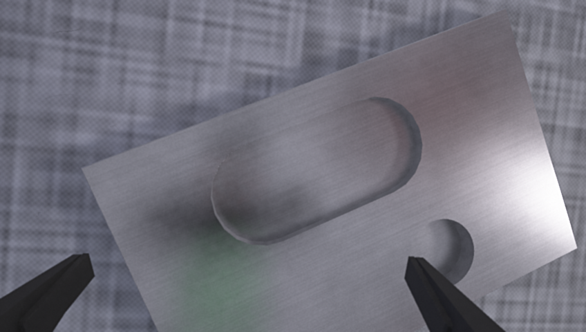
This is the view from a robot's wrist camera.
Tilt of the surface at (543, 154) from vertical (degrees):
90
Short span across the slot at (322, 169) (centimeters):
4.8
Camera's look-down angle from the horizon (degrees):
80
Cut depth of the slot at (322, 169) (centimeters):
0.6
